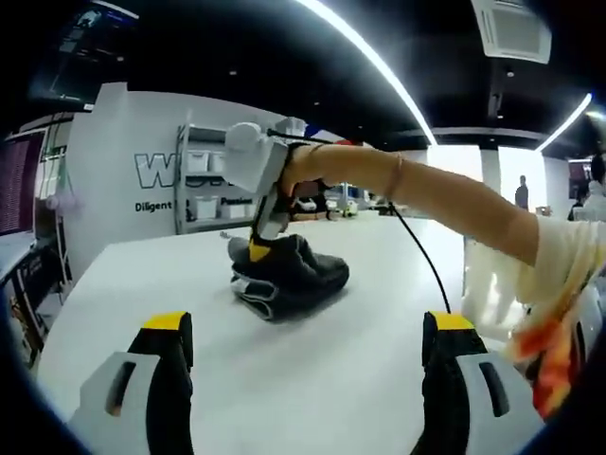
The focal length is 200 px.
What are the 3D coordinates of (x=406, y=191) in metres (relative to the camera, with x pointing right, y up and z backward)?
(0.115, 0.042, -0.207)

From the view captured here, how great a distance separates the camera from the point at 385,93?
9.280 ft

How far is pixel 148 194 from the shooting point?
6.320 feet

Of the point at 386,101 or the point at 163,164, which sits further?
the point at 386,101

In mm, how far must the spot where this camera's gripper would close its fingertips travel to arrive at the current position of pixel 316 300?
200

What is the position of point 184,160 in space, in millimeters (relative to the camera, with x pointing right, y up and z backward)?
(-1262, 695, -1719)

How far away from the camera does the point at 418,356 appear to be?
0.169 metres

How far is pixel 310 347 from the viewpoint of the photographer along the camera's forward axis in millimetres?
209

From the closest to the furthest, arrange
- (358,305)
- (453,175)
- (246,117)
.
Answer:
(453,175) < (358,305) < (246,117)

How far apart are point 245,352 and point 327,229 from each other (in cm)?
95.0

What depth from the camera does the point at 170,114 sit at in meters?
1.955

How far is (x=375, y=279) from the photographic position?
41.7cm

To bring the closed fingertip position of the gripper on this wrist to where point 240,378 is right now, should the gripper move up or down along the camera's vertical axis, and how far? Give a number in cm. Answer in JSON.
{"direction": "down", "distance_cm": 9.9}

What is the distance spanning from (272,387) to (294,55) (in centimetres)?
301.2

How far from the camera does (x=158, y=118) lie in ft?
6.006

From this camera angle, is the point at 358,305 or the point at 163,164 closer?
the point at 358,305

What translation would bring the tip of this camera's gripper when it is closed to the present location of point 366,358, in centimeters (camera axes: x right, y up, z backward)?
(7.0, -9.5, -5.9)

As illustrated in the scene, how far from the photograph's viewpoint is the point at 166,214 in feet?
7.029

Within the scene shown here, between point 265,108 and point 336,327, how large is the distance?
12.124 ft

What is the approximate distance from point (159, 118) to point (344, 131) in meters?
4.021

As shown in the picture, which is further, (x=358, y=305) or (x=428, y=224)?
(x=428, y=224)

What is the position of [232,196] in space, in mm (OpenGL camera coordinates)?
(-1107, 469, -2853)

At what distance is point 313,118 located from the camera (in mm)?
3840

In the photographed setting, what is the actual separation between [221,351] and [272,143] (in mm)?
247

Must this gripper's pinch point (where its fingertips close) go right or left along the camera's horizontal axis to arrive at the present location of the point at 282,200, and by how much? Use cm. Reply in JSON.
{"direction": "left", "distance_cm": 2.7}

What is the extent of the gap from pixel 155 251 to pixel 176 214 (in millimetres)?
2039

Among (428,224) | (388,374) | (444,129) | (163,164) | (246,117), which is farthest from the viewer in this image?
(444,129)
